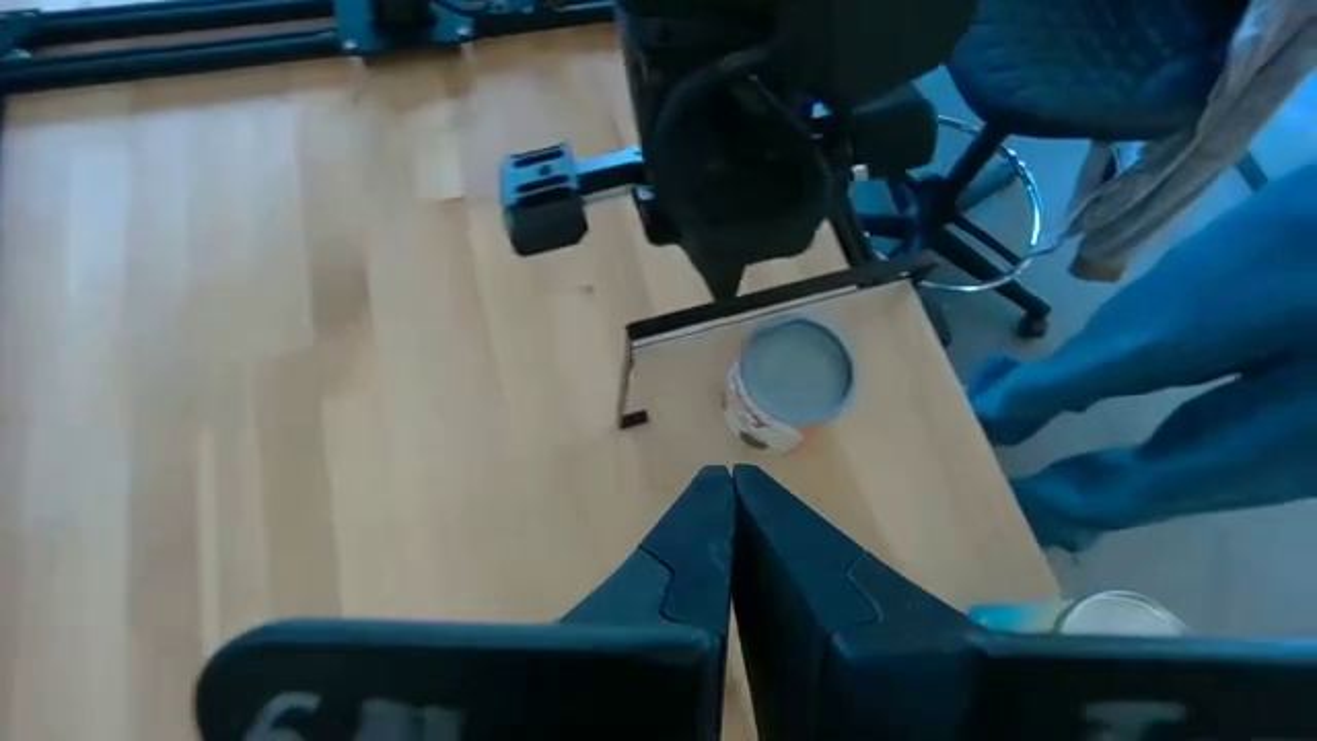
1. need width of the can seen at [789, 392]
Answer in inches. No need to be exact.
3
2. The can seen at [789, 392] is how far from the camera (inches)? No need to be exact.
14
